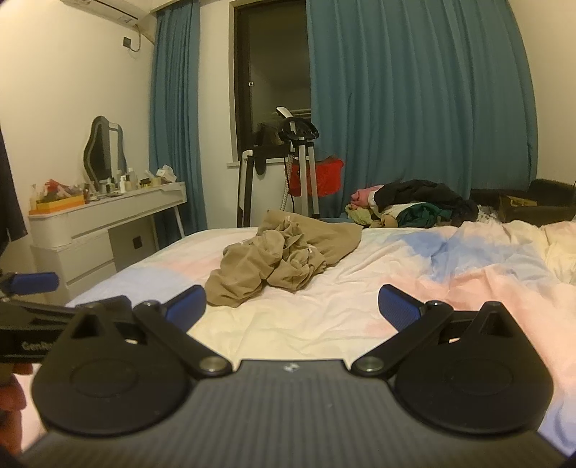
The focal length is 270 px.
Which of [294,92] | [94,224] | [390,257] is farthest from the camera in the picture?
[294,92]

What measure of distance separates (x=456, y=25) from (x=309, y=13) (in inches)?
44.32

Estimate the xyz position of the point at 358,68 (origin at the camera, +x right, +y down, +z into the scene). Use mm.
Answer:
(430, -1037, 1517)

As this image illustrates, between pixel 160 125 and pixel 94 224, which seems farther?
pixel 160 125

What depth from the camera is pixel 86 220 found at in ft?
3.348

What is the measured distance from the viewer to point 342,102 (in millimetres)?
1574

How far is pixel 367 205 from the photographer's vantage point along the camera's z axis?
56.89 inches

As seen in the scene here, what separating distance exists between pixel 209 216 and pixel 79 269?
1.254m

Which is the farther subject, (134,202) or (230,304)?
(134,202)

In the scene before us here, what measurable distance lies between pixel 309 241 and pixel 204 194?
5.529 ft

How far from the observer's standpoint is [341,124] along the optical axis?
5.327ft

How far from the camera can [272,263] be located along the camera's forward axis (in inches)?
19.81

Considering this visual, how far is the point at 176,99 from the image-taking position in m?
1.885

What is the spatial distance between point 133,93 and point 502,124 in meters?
2.925

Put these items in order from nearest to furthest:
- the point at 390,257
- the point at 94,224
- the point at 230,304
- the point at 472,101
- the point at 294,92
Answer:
the point at 230,304 → the point at 390,257 → the point at 94,224 → the point at 472,101 → the point at 294,92

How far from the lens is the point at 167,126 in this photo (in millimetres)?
1962

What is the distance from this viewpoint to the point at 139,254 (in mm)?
1896

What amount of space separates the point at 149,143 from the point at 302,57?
1.462 meters

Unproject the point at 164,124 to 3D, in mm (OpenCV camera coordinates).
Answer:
(-1072, -846, 1938)

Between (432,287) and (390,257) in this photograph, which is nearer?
(432,287)

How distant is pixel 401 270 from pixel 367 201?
99.0 centimetres

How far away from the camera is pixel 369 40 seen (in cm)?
144.7

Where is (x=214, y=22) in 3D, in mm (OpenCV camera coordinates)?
(-690, -1789, 1775)
